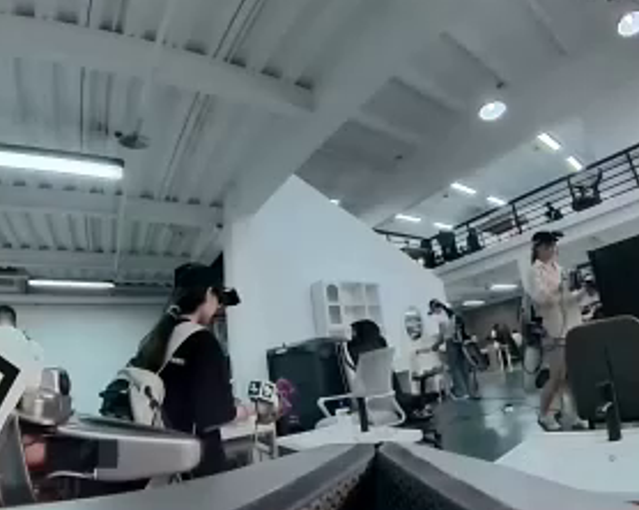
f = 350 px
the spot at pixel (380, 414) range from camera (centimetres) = 219.7
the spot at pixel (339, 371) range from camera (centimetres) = 291.9
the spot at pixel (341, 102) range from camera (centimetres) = 206.1
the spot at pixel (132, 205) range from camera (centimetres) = 334.6
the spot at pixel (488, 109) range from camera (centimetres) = 572.2
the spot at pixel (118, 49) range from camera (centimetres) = 161.7
